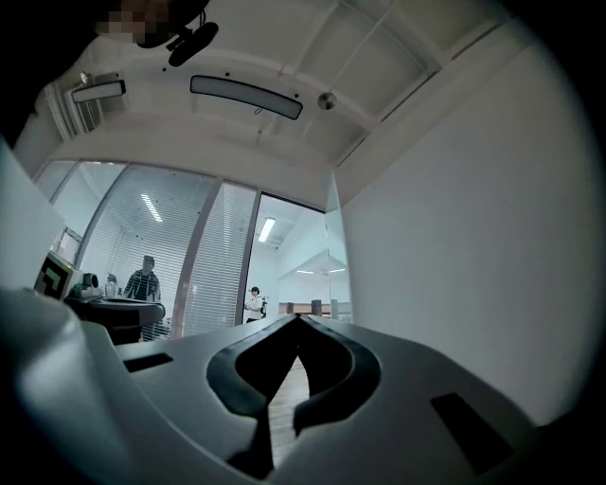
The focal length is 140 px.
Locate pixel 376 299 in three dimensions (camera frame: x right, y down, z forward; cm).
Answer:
(71.7, 53.8, 123.5)

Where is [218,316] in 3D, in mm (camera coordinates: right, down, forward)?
(-628, 544, 908)

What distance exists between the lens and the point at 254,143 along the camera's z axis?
5.677 ft

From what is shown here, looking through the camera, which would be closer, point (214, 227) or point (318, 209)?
point (214, 227)

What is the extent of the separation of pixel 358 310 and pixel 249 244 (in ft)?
4.265

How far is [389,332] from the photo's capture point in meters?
1.018

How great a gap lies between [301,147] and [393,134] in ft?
4.845

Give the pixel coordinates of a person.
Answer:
(254, 304)

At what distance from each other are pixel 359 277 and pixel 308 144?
229.9cm

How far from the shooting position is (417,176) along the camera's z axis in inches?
40.40

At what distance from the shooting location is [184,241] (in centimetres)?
96.4

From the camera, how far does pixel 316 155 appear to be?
91.52 inches

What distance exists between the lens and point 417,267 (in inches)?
37.61

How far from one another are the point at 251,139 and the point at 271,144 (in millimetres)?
307

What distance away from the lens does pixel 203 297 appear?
906 millimetres

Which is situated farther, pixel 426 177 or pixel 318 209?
pixel 318 209

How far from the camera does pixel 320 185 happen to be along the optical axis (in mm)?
2001
